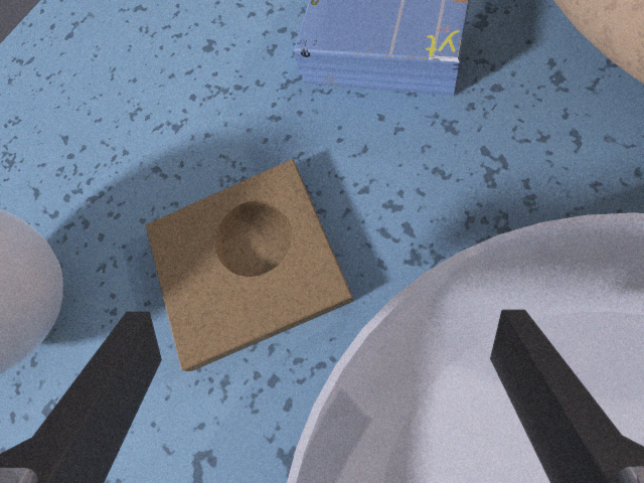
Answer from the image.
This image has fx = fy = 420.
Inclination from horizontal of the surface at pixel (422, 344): 28°
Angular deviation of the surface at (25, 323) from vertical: 1°
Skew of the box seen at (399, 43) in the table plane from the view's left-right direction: 14°
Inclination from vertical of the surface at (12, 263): 13°
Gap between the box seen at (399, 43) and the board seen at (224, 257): 0.042 meters
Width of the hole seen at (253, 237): 0.031 meters
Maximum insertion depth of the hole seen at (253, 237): 0.007 meters
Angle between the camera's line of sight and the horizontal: 69°
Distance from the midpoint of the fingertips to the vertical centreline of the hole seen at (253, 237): 0.055 meters
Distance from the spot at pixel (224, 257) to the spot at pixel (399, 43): 0.109 meters
